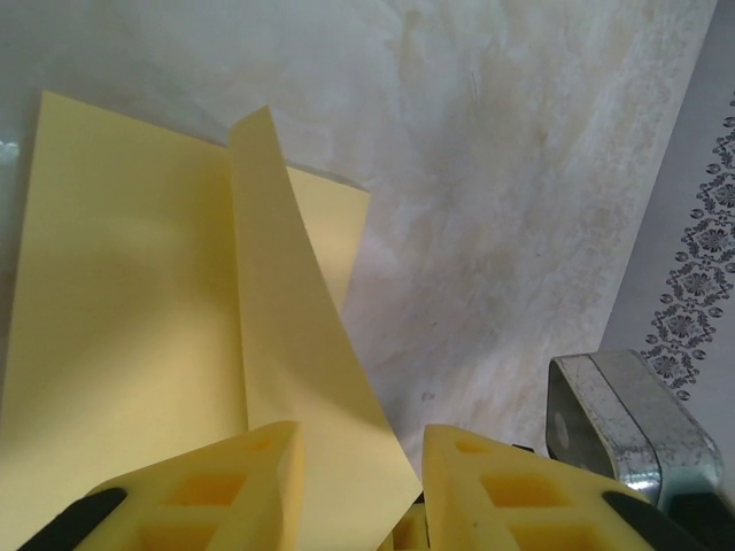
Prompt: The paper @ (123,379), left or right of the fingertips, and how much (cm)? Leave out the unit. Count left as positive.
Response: 5.7

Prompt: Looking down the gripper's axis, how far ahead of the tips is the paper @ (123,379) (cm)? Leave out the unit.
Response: 1.5

